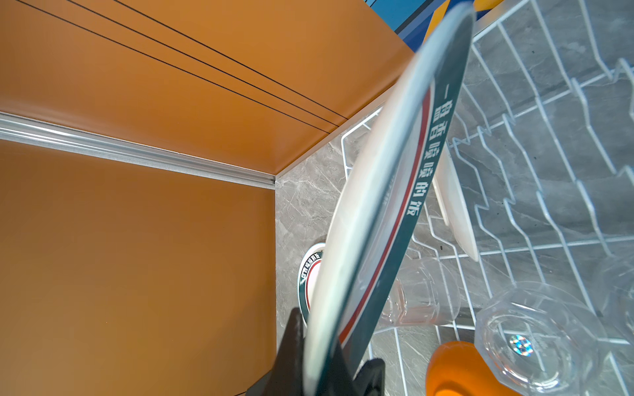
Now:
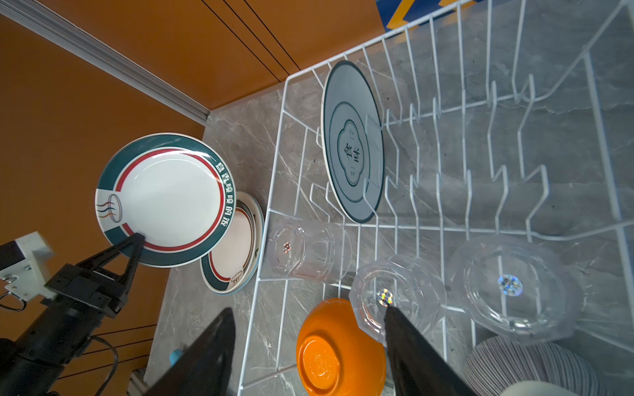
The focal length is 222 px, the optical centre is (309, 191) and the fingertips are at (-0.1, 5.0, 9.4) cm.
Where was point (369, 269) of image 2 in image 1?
[490, 313]
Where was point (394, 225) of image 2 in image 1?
[499, 250]
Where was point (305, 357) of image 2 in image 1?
out of view
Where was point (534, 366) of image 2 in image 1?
out of view
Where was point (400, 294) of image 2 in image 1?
[539, 340]
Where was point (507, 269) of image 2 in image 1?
out of view
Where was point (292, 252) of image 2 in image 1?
[392, 303]
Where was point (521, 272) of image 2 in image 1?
out of view
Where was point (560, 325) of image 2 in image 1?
out of view
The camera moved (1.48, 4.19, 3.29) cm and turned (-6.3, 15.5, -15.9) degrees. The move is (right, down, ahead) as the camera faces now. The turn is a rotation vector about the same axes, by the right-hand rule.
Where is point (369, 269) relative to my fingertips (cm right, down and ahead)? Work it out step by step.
Same point in image 1: (490, 313)
Lens distortion: small, but non-square pixels can throw off triangulation
Estimated depth ≈ 20.9 cm
Right of the camera ≈ 5.6 cm
Down from the camera ≈ 6.8 cm
Offset = (right, down, depth) - fingertips = (5.6, 6.8, 20.9) - (-0.1, 5.0, 9.4) = (5.7, 1.8, 11.5) cm
Between the fingers? no
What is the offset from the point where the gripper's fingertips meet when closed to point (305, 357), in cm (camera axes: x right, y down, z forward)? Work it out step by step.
Same point in image 1: out of view, so can't triangulate
Estimated depth ≈ 25.8 cm
Right of the camera ≈ -0.5 cm
Down from the camera ≈ 18.1 cm
Offset = (right, down, depth) - fingertips = (-0.5, 18.1, 25.8) - (-0.1, 5.0, 9.4) = (-0.4, 13.1, 16.4) cm
Between the fingers? no
